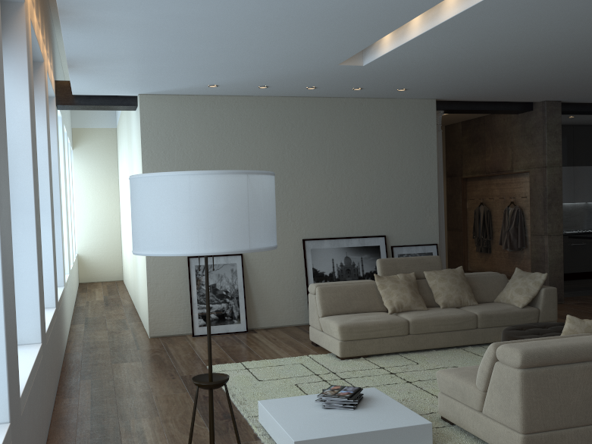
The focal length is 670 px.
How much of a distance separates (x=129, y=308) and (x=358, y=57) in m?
5.99

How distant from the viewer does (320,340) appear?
284 inches

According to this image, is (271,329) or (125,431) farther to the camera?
(271,329)

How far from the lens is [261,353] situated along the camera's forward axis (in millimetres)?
7189

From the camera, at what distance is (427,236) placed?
936cm

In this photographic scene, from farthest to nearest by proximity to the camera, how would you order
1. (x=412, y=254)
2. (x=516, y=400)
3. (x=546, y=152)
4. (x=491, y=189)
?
(x=491, y=189) → (x=546, y=152) → (x=412, y=254) → (x=516, y=400)

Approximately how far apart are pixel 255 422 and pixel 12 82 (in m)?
2.89

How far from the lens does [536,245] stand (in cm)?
1018

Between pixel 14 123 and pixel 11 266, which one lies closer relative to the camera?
pixel 11 266

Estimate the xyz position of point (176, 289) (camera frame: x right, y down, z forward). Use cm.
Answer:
(-149, 84, 836)

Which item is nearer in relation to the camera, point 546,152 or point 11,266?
point 11,266

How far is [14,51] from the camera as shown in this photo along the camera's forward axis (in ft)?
14.9

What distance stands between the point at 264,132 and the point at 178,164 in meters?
1.19

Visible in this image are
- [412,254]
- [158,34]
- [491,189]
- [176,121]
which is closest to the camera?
[158,34]

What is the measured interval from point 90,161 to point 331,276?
841 cm

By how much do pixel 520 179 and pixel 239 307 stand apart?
5.11m

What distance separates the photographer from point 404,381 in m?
5.79

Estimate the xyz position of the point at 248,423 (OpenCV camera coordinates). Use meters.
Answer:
(-0.35, 1.46, 4.83)

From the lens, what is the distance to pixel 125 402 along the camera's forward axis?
547 cm

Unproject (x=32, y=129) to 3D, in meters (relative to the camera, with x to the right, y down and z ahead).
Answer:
(-1.83, -0.64, 4.68)

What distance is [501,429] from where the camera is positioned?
13.1 feet

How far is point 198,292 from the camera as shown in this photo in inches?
328

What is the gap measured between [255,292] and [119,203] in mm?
7708
